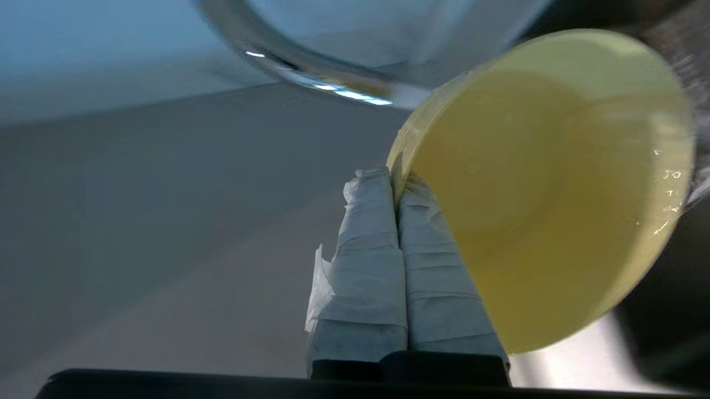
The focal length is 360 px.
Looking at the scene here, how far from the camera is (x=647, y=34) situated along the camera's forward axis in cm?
46.5
